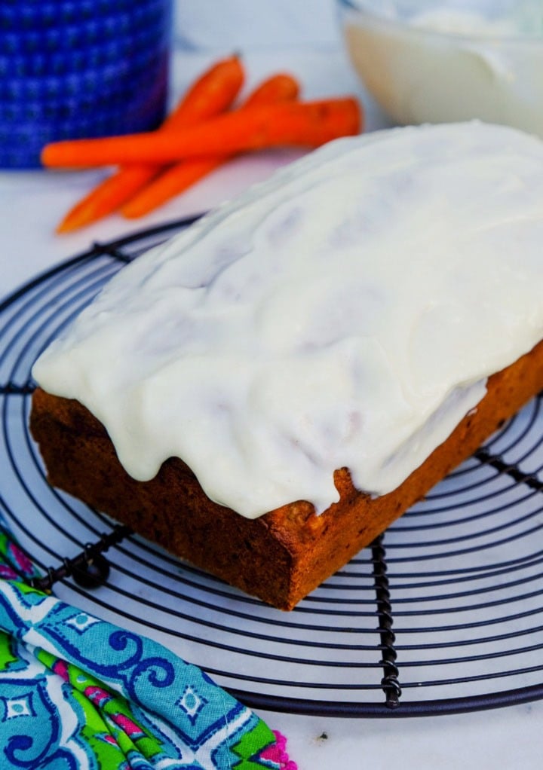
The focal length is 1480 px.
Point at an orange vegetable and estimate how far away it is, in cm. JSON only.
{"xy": [217, 136], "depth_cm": 77.8}
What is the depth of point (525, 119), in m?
0.71
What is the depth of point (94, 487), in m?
0.58
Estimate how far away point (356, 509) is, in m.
0.55
